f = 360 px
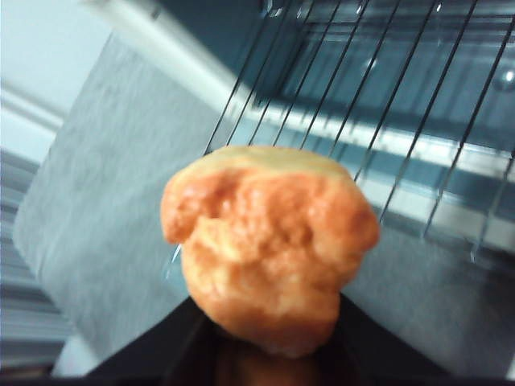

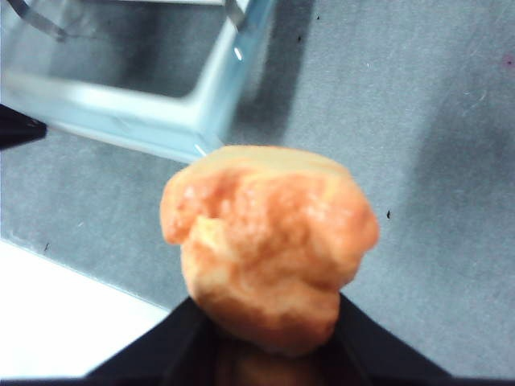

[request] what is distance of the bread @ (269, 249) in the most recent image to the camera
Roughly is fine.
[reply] 0.07 meters.
